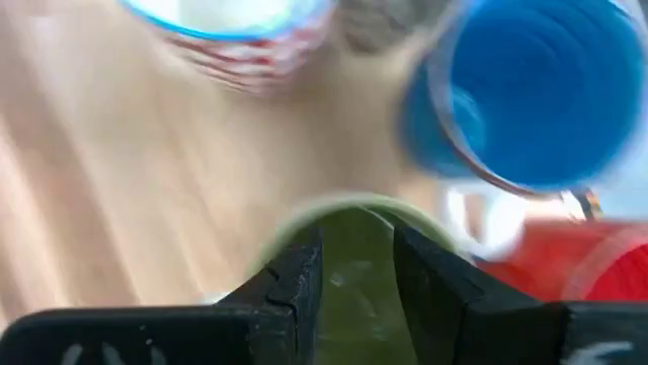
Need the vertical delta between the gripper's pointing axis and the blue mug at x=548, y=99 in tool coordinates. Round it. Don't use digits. Up: four centimetres.
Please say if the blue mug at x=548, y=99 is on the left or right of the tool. Right.
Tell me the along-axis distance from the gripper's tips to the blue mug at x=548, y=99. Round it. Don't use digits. Seven centimetres.
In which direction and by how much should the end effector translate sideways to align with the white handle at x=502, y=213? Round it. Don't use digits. Right: eleven centimetres.
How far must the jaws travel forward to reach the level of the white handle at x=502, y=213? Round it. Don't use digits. Eleven centimetres.
